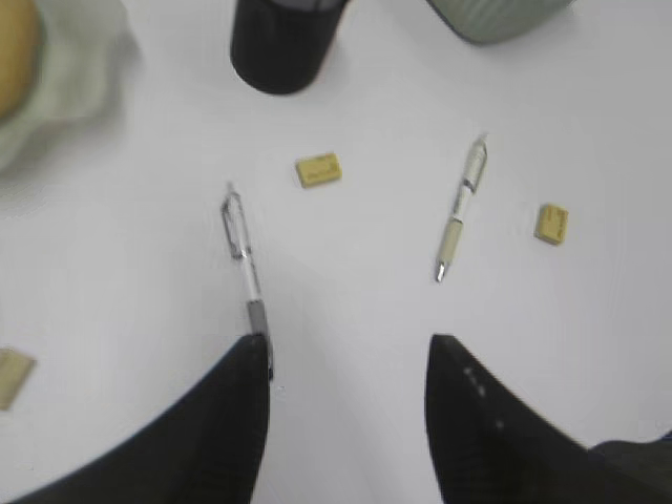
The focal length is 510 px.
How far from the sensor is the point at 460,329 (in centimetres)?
40.4

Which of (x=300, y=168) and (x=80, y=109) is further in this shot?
(x=300, y=168)

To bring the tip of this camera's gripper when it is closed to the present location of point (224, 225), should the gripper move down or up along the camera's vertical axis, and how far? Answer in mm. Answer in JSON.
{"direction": "up", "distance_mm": 37}

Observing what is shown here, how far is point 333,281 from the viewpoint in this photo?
39.0cm

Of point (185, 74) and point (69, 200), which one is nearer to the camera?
point (69, 200)

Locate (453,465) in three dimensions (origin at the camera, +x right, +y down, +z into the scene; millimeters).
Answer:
(22, 44, 98)

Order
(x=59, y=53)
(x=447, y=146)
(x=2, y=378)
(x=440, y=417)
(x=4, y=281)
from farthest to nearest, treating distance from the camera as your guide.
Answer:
(x=447, y=146)
(x=59, y=53)
(x=4, y=281)
(x=2, y=378)
(x=440, y=417)

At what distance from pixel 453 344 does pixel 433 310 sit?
0.985ft

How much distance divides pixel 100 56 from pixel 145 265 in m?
0.15

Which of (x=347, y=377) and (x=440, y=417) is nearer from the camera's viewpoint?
(x=440, y=417)

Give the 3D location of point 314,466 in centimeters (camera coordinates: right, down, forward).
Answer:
(-1.5, 15.5, 34.4)

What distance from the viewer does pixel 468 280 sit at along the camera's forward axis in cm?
42.0

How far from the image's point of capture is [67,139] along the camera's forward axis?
0.38m

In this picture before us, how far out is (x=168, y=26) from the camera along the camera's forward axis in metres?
0.43

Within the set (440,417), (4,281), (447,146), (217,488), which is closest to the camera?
(217,488)

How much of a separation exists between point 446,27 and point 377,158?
171 millimetres

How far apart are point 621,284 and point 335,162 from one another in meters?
0.28

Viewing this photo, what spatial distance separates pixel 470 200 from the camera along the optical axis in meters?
0.45

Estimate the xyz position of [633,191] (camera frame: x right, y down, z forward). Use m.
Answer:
(0.284, -0.039, 0.498)

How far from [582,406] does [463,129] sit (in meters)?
0.25

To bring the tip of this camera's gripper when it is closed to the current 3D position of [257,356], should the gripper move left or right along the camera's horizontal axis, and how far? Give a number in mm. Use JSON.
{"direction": "left", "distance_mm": 18}

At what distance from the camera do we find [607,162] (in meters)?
0.50

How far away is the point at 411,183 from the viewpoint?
1.435ft

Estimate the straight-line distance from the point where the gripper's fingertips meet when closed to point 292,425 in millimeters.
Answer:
250

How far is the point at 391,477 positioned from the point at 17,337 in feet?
0.85

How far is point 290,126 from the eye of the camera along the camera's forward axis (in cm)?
42.6

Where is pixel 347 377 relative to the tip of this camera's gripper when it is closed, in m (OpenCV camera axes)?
(0.005, 0.072, 0.248)
